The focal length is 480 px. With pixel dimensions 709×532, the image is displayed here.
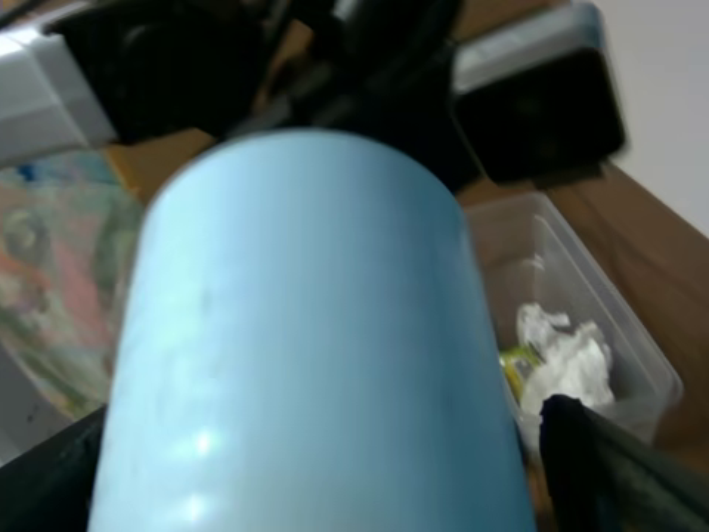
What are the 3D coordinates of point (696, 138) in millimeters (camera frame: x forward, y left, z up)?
(581, -402, 151)

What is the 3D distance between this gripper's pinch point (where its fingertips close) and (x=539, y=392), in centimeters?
44.2

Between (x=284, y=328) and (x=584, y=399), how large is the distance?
18.54 inches

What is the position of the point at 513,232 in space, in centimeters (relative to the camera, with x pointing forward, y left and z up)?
(65.4, -21.1, 4.5)

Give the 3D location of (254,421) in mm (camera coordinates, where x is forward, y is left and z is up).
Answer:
(62, 13, -20)

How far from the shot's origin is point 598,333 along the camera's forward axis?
49.2 centimetres

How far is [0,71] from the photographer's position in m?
0.185

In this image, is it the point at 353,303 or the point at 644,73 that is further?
the point at 644,73

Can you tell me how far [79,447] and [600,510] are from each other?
0.084 metres

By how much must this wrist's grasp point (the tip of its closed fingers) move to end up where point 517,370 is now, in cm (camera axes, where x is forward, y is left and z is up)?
(41.9, -17.6, -7.5)

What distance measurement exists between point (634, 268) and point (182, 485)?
0.667 meters

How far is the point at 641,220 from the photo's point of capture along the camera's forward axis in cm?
67.4

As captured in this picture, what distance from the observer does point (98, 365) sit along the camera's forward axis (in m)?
1.152

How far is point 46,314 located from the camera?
1.035m

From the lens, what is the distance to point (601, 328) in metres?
0.497

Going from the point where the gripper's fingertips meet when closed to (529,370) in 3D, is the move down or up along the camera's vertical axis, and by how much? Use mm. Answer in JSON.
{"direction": "down", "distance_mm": 74}

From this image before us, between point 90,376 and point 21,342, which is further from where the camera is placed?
point 90,376

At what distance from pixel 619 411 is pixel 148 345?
445mm

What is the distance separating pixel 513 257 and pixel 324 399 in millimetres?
655

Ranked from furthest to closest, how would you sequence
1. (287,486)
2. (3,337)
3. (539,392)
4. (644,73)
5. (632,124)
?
(3,337), (632,124), (644,73), (539,392), (287,486)

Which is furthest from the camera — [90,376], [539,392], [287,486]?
[90,376]

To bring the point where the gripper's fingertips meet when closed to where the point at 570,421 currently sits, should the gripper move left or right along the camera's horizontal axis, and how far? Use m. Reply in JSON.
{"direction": "right", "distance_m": 0.045}

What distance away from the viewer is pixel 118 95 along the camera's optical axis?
0.633ft

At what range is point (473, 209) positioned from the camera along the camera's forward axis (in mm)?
640

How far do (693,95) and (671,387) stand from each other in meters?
0.367

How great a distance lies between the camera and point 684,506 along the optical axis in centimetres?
6.4

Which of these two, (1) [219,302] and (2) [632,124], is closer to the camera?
(1) [219,302]
